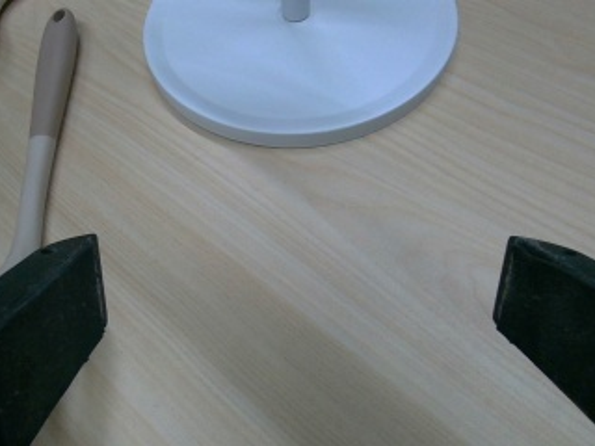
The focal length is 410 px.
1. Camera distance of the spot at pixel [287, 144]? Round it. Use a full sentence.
The depth of the spot at pixel [287, 144] is 9 inches.
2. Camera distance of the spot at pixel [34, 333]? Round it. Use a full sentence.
The depth of the spot at pixel [34, 333] is 2 inches.
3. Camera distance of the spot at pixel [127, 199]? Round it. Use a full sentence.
The depth of the spot at pixel [127, 199] is 9 inches.
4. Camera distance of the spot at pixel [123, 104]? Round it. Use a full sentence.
The depth of the spot at pixel [123, 104] is 10 inches.
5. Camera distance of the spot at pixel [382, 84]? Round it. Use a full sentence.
The depth of the spot at pixel [382, 84] is 10 inches.
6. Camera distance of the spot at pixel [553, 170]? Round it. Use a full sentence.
The depth of the spot at pixel [553, 170] is 9 inches.
